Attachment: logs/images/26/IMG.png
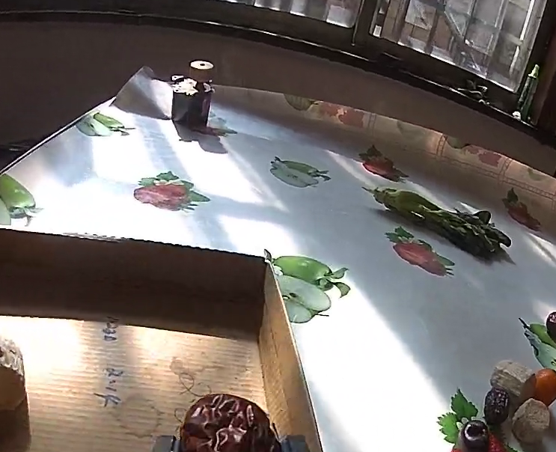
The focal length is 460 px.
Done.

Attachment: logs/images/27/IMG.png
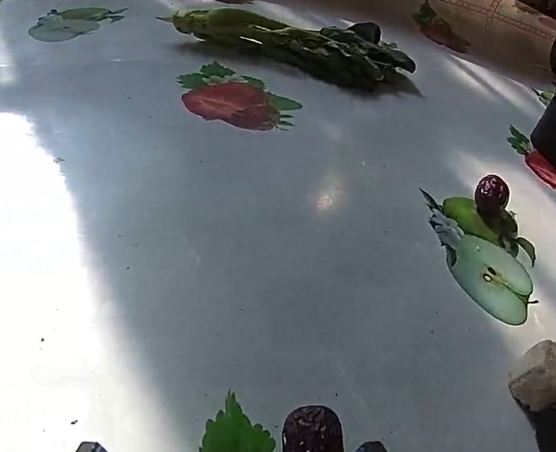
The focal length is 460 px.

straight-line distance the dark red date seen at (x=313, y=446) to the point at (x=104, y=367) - 0.07 metres
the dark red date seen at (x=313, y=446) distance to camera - 0.12 metres
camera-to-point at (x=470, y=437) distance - 0.15 metres
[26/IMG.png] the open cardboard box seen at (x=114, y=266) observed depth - 0.29 metres
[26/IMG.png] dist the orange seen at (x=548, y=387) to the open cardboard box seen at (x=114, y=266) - 0.33 metres
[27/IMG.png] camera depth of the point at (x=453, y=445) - 0.15 metres
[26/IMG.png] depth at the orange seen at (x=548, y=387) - 0.29 metres
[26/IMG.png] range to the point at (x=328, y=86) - 1.33 metres
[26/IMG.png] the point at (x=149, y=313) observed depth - 0.28 metres
